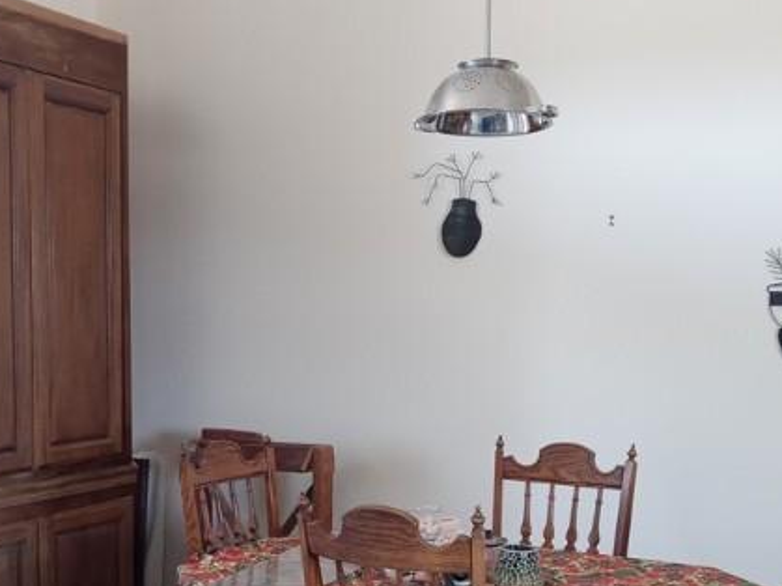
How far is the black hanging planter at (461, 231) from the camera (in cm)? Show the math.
Endpoints: (461, 197), (461, 259)
Real span ≈ 22.8 cm
Apparent span = 259 - 197 = 62 px
Focal length ≈ 1120 px
Depth = focal length · real span / apparent span = 1120 · 22.8 / 62 = 411.9 cm
